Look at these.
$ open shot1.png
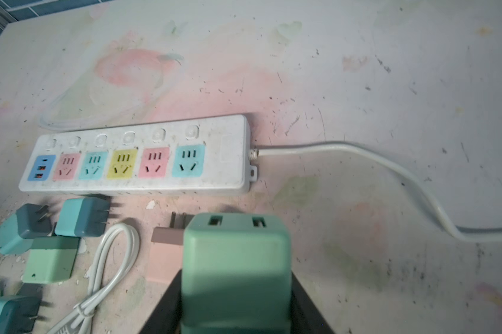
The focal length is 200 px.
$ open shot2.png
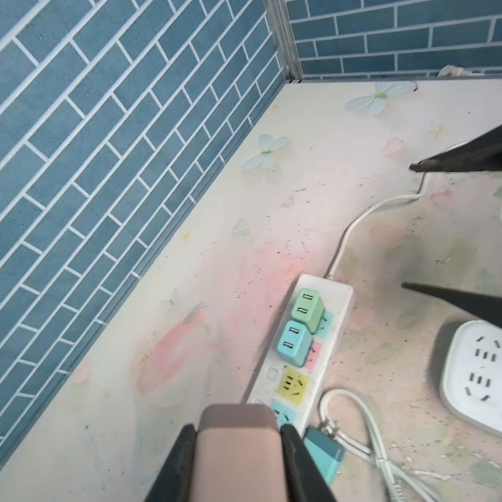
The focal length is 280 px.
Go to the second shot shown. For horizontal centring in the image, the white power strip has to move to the left.
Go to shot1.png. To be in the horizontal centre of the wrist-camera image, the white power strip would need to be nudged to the right.
